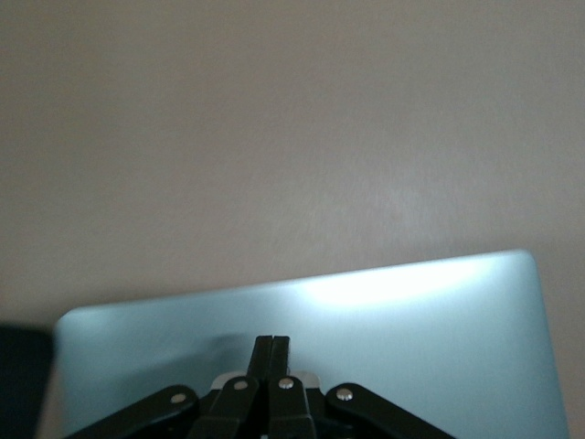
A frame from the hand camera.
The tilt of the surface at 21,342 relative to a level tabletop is 0 deg.
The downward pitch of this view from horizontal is 82 deg.
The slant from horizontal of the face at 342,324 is 1 deg.
